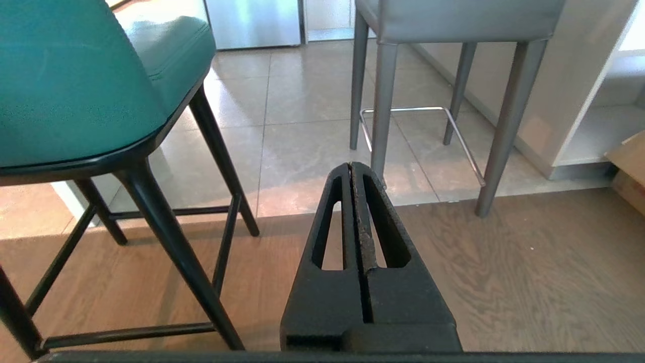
Q1. Work out whether point (216,128) or point (409,156) is the more distant one.
A1. point (409,156)

Q2. Distance of point (553,235) relative to point (409,156)?
A2. 0.54 m

Q3. In this image, which is closer: point (303,145) or point (427,101)?
A3. point (303,145)

Q4. camera to point (553,235) longer than camera to point (475,336)? Return a boolean.
A4. true

Q5. I'd like the distance from the camera to point (494,57).
A5. 1.28 m

Q6. Find the real distance, not the image one, between point (303,145) and point (216,128).
A6. 0.68 m

Q7. What's the spatial distance between point (475,336) and point (494,57)?
A7. 1.06 m

